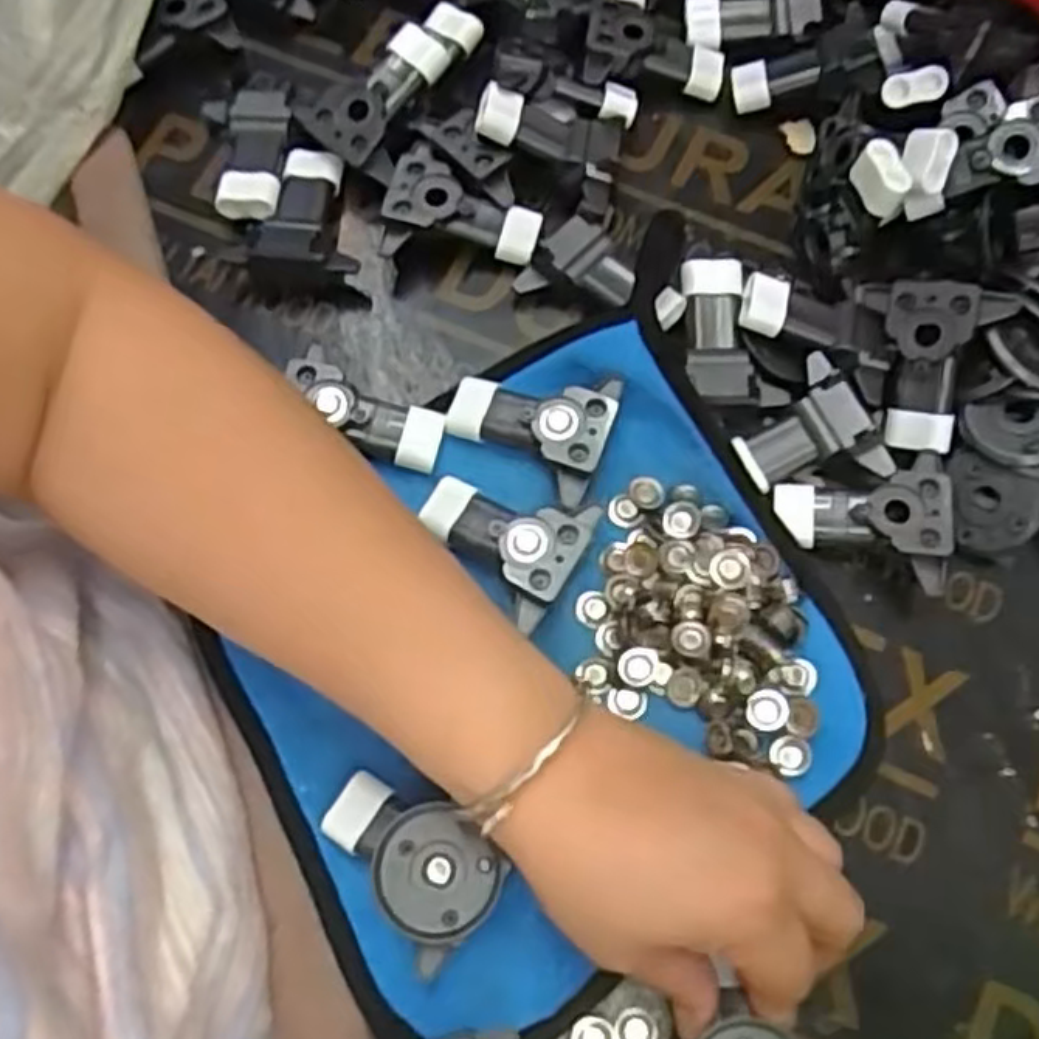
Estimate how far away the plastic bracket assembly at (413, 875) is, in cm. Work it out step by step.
Opposite edges: (355, 772), (469, 937)
True size: about 6.8 cm
Size in the image = sqrt((469 - 355)^2 + (937 - 772)^2) = 201 px
Focal length: about 1020 px
Distance from the camera = focal length * true size / size in the image = 1020 * 6.8 / 201 = 34.5 cm
